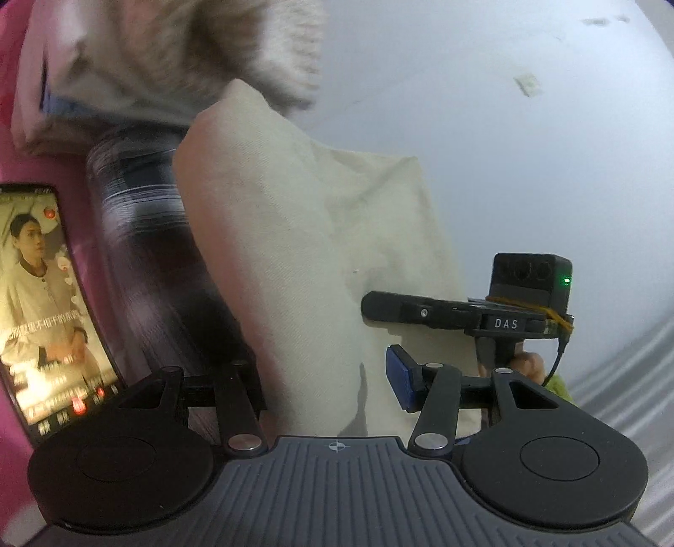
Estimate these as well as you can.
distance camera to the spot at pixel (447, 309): 7.4 in
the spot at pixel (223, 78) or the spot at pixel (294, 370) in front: The spot at pixel (294, 370)
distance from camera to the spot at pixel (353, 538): 1.4 in
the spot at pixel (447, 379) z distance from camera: 3.6 in
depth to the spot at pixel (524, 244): 36.3 in
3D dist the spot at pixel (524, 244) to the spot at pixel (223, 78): 40.7 in
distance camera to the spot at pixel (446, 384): 3.5 in
